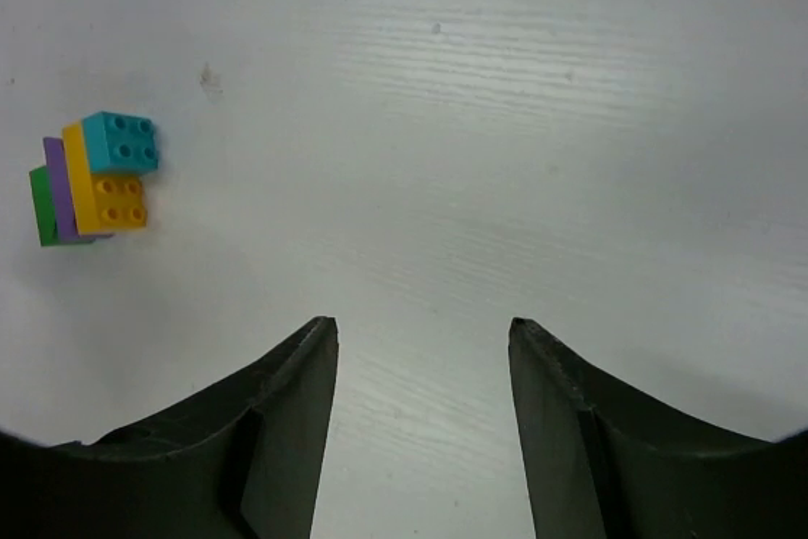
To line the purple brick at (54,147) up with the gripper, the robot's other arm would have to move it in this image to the right.
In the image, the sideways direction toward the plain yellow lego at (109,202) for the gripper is left.
